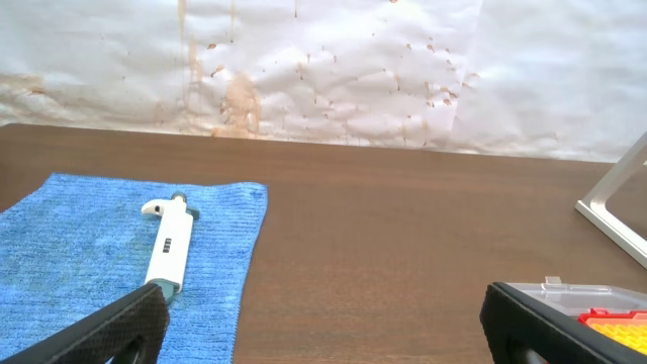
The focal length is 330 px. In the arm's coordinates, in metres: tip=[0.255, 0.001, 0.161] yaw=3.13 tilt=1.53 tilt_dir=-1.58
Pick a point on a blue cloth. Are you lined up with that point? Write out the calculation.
Blue cloth: at (77, 233)
Where the gripper would land, going straight down: below the image
Offset right in the image ≈ -0.261 m
Offset up in the image ≈ 0.197 m
Image right, in the arm's axes = (cos(yaw), sin(yaw)) = (cos(3.13), sin(3.13)) = (-1.000, 0.012)
Image up, in the arm's axes = (-sin(yaw), cos(yaw)) = (-0.012, -1.000)
Move = offset right × image right + offset up × image up = -0.261 × (-1.000, 0.012) + 0.197 × (-0.012, -1.000) = (0.259, -0.200) m
Goal = tip + move = (0.255, 0.001) + (0.259, -0.200) = (0.514, -0.199) m
Distance to move = √(0.259² + (-0.200)²) = 0.327 m
Lined up (within 0.02 m)? 0.327 ≥ 0.02, so no
